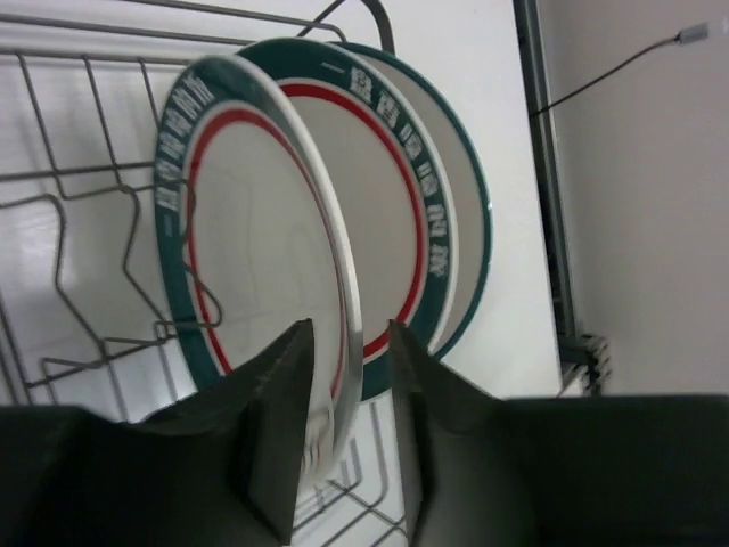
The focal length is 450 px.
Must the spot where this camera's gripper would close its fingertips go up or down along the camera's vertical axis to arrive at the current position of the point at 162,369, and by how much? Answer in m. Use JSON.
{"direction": "down", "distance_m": 0.046}

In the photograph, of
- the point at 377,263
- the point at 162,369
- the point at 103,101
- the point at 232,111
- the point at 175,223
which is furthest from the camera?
the point at 162,369

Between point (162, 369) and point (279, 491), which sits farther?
point (162, 369)

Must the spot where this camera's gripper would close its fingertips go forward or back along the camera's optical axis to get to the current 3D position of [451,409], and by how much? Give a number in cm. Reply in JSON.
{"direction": "back", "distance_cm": 7.5}

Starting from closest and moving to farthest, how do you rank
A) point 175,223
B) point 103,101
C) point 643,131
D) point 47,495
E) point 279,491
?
1. point 47,495
2. point 279,491
3. point 175,223
4. point 103,101
5. point 643,131

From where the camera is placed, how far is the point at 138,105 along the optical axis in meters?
0.28

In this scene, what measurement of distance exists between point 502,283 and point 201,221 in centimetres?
46.7

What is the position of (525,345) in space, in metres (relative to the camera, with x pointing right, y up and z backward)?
(0.234, -0.107, -0.664)

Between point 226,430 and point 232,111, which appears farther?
point 232,111

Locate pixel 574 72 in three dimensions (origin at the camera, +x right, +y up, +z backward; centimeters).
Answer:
(35.7, 35.0, -76.9)

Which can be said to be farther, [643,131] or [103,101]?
[643,131]

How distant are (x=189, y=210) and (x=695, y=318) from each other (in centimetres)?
85.1

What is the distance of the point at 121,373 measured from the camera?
0.28 m

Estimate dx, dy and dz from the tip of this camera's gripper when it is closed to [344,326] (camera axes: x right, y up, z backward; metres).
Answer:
(-0.001, 0.001, -0.001)

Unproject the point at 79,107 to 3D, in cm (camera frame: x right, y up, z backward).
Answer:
(-17.0, 9.8, -26.0)

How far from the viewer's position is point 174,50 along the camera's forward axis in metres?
0.29

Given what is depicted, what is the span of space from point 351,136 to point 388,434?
345 millimetres

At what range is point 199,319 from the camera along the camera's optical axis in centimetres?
24.7

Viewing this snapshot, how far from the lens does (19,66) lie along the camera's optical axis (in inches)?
9.49

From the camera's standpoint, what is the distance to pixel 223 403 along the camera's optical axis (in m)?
0.08

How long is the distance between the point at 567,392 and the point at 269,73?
0.73 meters

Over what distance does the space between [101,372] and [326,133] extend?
0.20 meters

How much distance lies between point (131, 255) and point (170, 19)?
0.16m

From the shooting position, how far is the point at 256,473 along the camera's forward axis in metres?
0.07

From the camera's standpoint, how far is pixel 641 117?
2.375 ft

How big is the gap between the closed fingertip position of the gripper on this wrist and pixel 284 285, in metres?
0.05

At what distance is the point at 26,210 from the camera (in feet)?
0.81
